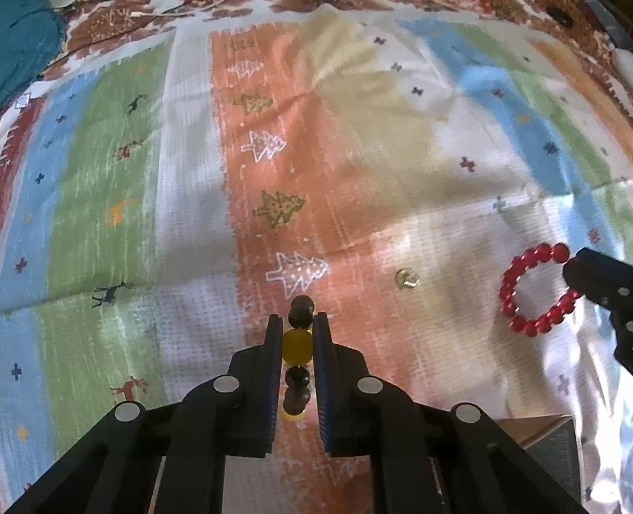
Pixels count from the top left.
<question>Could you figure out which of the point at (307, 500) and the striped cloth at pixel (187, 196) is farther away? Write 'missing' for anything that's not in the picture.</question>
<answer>striped cloth at pixel (187, 196)</answer>
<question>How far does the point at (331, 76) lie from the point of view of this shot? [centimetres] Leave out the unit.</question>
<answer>33.1</answer>
